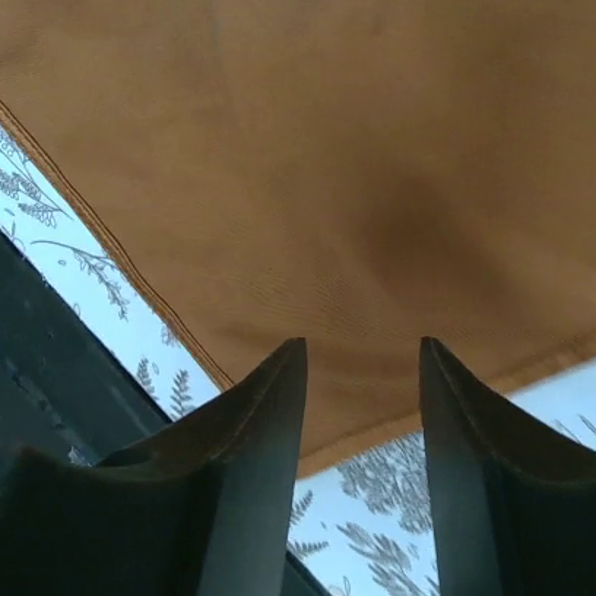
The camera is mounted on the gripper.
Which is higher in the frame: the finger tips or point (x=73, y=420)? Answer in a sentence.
In the frame, the finger tips appear higher than point (x=73, y=420).
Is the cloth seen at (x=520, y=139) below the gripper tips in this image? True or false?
False.
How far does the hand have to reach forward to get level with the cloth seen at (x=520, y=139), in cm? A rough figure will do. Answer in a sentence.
The axial distance from the jaws to the cloth seen at (x=520, y=139) is 4 centimeters.
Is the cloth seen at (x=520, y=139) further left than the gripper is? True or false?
false
